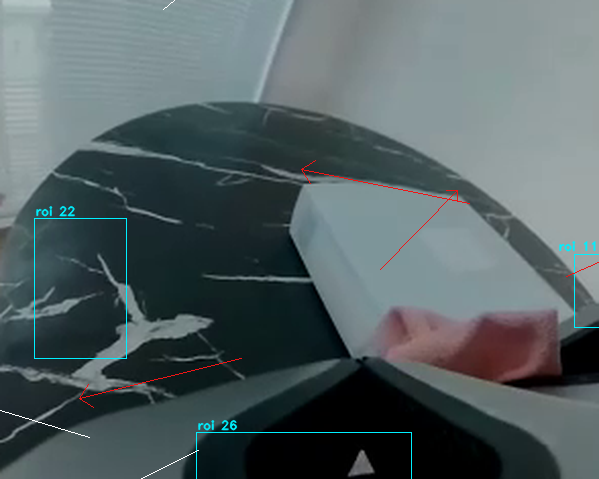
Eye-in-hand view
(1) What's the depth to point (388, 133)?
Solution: I'd say 42.8 inches.
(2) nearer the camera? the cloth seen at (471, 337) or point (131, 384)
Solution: The cloth seen at (471, 337) is nearer the lens.
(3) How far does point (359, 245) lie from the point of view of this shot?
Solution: Estimated at 8.6 inches.
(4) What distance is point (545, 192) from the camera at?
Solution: Approximately 27.1 inches.
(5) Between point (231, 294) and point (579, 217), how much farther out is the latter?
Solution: Around 15.3 inches, I think.
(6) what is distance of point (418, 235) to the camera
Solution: The depth is 9.9 inches.
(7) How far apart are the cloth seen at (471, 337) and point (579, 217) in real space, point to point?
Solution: My estimate is 33.2 inches.
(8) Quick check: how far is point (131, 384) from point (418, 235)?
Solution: My estimate is 9.2 inches.
